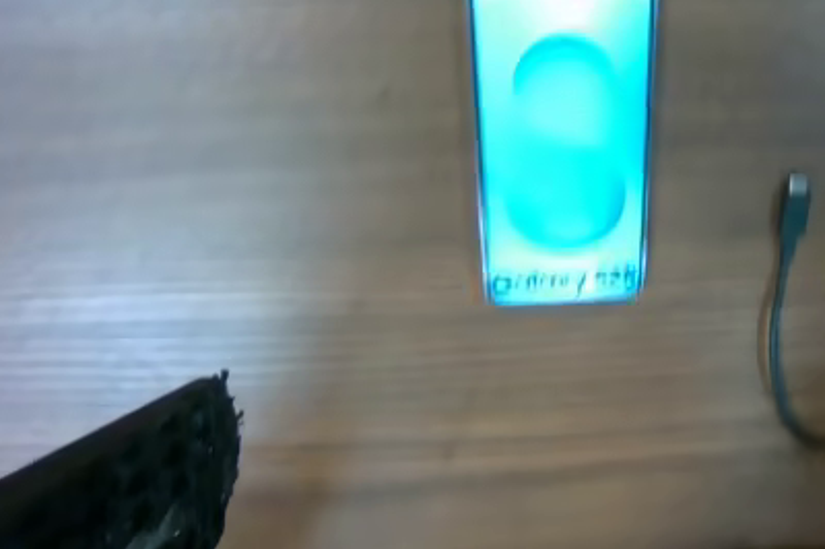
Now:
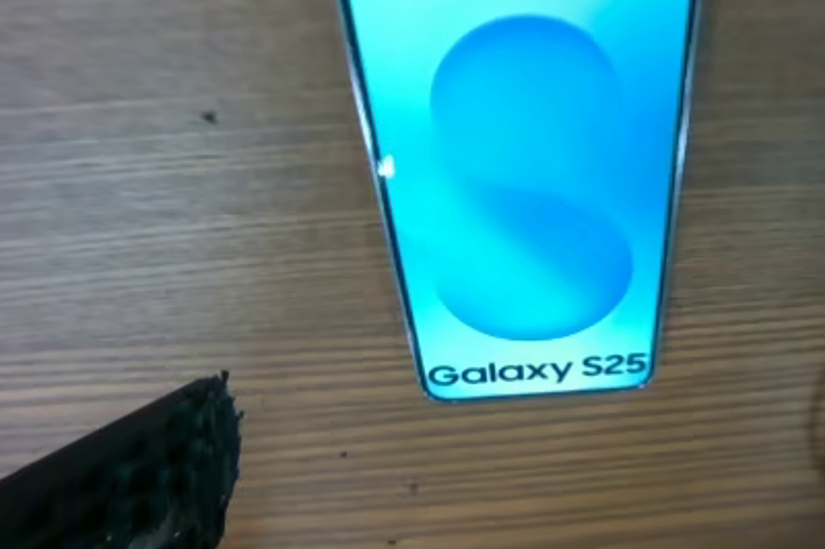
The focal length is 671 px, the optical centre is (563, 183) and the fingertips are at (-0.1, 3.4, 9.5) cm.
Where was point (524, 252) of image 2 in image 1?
[559, 184]
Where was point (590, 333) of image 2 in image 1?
[600, 246]
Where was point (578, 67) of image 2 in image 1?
[590, 66]
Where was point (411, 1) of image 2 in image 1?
[506, 27]
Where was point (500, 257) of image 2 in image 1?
[544, 187]
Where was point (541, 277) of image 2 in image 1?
[569, 199]
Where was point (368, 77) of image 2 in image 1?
[479, 66]
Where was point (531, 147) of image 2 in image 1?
[565, 112]
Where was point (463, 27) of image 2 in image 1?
[530, 42]
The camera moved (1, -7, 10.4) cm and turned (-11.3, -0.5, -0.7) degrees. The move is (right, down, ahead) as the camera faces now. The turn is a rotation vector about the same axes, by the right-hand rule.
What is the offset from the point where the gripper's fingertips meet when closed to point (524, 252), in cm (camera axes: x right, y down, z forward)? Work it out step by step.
Match in image 1: (559, 184)
Lens distortion: small
Without the rotation = (559, 184) rotated by (11.3, 0.5, 0.7) degrees = (566, 50)
Shift in y = 50 - 252 = -202 px
Pixels from centre = 50 - 183 = -133 px
Depth = (focal length · move down - pixels from centre · move ahead) / shift = (671 · (-7) - (-133) · 10.4) / (-202) = (-4697 - (-1383.2)) / (-202) = -3313.8 / (-202) = 16.4 cm
Right of the camera = (x - centre x) · depth / focal length = (524 - 563) · 16.4 / 671 = -1.0 cm
Down from the camera = (y - centre y) · depth / focal length = (252 - 183) · 16.4 / 671 = 1.7 cm
Offset = (right, down, depth) - fingertips = (-1.0, 1.7, 16.4) - (-0.1, 3.4, 9.5) = (-0.9, -1.7, 6.9) cm
Between the fingers? no
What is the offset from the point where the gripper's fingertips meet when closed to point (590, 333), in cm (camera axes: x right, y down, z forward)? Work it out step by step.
Match in image 1: (600, 246)
Lens distortion: small
Without the rotation = (600, 246) rotated by (11.3, 0.5, 0.7) degrees = (606, 114)
Shift in y = 114 - 333 = -219 px
Pixels from centre = 114 - 183 = -69 px
Depth = (focal length · move down - pixels from centre · move ahead) / shift = (671 · (-7) - (-69) · 10.4) / (-219) = (-4697 - (-717.6)) / (-219) = -3979.4 / (-219) = 18.2 cm
Right of the camera = (x - centre x) · depth / focal length = (590 - 563) · 18.2 / 671 = 0.7 cm
Down from the camera = (y - centre y) · depth / focal length = (333 - 183) · 18.2 / 671 = 4.1 cm
Offset = (right, down, depth) - fingertips = (0.7, 4.1, 18.2) - (-0.1, 3.4, 9.5) = (0.8, 0.7, 8.7) cm
Between the fingers? no
